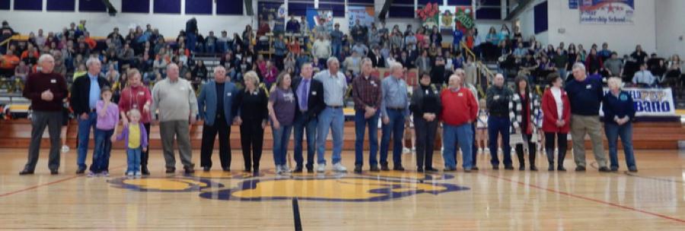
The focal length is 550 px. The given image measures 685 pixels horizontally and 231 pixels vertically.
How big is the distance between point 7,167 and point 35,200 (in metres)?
4.32

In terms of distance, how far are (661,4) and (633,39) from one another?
1.81 m

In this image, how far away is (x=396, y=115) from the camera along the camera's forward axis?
25.8ft

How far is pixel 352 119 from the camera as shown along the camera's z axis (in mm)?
16188

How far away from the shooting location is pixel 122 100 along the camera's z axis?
736 centimetres

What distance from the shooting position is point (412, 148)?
13.5 meters

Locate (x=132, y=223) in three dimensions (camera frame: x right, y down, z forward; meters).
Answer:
(-1.35, 0.70, 3.56)

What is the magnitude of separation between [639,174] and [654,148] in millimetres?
8470

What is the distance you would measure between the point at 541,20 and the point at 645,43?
4.45m

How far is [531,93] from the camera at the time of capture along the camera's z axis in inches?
341

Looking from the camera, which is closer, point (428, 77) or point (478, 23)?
point (428, 77)

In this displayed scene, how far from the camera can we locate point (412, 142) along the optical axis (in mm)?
13922

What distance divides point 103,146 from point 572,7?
2186cm

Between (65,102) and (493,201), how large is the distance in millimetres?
10779

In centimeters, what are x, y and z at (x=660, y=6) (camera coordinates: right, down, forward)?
(1361, -468, 2377)

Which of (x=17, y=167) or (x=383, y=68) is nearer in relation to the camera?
(x=17, y=167)

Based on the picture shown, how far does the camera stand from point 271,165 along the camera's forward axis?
9.11 meters

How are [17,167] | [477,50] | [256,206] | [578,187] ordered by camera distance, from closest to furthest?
[256,206], [578,187], [17,167], [477,50]

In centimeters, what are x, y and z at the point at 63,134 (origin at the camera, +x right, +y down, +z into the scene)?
(-714, 48, 1420)

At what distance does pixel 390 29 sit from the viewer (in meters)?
26.6

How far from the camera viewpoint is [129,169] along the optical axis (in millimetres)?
6977

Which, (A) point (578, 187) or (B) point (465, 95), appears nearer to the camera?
(A) point (578, 187)

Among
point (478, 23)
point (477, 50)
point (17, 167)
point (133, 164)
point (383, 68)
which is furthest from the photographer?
point (478, 23)
